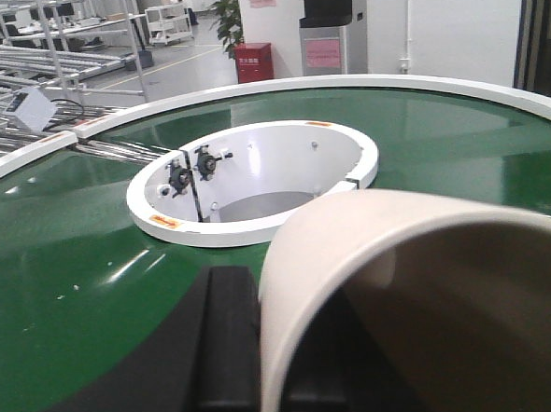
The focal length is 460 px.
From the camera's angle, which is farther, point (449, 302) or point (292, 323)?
point (449, 302)

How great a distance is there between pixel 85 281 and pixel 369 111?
1024mm

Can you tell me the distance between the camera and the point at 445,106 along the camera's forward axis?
144.7 cm

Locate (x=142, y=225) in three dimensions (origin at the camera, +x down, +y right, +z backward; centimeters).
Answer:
(4.0, -27.7, -96.3)

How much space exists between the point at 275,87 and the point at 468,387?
1786 mm

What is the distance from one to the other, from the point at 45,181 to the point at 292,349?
4.522 feet

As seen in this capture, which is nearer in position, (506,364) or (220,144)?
(506,364)

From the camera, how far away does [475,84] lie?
4.906 ft

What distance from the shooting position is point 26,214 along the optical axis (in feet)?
3.68

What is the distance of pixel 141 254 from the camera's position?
0.91 metres

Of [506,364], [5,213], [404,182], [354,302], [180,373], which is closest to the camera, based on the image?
[180,373]

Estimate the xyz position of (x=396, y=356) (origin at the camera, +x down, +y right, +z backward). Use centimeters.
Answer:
(5.2, 4.2, -16.4)

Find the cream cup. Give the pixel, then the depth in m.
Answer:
[389, 229], 0.093 m

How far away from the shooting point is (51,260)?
36.37 inches

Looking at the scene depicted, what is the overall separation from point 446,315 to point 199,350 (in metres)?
0.10

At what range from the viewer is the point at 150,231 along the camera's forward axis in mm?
945

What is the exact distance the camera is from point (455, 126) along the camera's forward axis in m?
1.29

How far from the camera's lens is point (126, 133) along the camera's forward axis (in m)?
1.60
